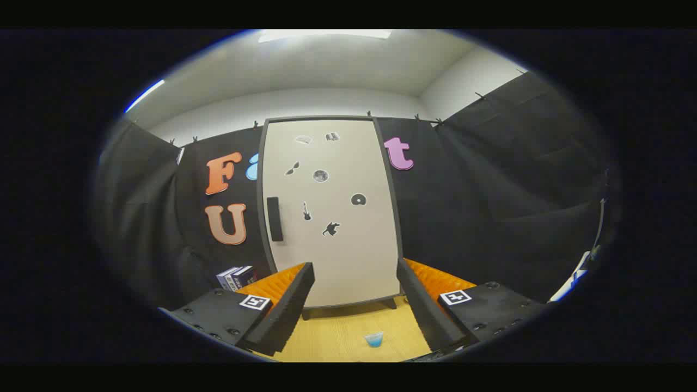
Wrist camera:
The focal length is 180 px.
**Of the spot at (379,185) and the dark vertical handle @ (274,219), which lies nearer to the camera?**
the dark vertical handle @ (274,219)

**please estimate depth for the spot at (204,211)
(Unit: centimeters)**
89.5 centimeters

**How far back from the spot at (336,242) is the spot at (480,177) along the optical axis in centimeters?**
48.4 centimeters

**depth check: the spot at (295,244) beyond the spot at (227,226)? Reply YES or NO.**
NO

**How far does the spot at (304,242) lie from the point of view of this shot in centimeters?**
47.0 centimeters

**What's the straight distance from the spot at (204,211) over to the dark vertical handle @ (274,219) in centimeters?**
90.2 centimeters

